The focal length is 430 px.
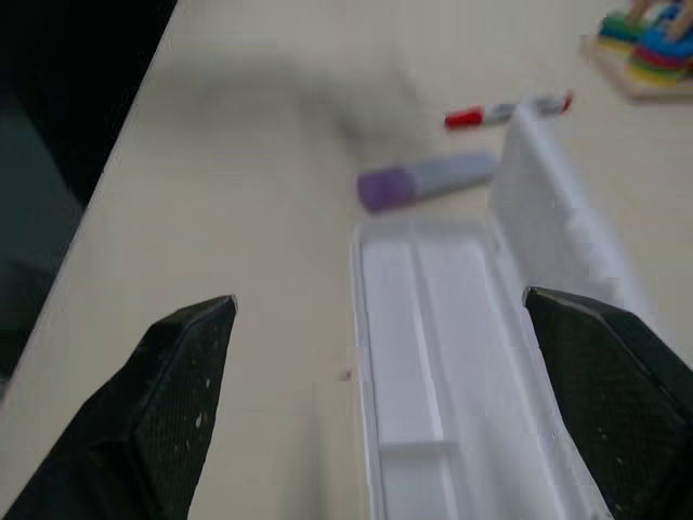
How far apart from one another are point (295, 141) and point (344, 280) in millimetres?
138

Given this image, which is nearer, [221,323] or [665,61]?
[221,323]

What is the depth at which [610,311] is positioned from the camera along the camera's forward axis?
0.253ft

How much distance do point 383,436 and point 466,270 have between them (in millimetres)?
115

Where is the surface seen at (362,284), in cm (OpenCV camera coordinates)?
(1.3, 1.4, 25.2)

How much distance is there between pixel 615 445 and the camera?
70mm

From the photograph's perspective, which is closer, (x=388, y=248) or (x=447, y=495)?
(x=447, y=495)

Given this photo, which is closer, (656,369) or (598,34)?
(656,369)

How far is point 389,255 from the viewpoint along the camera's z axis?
0.875 feet

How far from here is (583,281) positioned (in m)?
0.142

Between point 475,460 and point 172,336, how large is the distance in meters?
0.171

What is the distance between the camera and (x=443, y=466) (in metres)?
0.193

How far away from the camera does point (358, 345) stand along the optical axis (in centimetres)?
22.8

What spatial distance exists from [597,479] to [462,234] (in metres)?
0.218

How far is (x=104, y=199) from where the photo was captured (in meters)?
0.290

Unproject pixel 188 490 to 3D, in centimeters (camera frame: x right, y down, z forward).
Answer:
(-2.6, 3.9, 7.2)

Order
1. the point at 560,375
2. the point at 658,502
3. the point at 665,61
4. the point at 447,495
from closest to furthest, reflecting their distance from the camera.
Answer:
the point at 658,502 → the point at 560,375 → the point at 447,495 → the point at 665,61

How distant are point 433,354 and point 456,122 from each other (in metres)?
0.217

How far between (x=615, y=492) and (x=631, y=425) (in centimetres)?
1.4

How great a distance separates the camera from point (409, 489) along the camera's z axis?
187mm

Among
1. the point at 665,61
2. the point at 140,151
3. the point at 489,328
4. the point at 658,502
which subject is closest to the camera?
the point at 658,502

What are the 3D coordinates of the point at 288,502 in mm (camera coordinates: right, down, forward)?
(-23, 105, 184)

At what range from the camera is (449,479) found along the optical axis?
7.46 inches
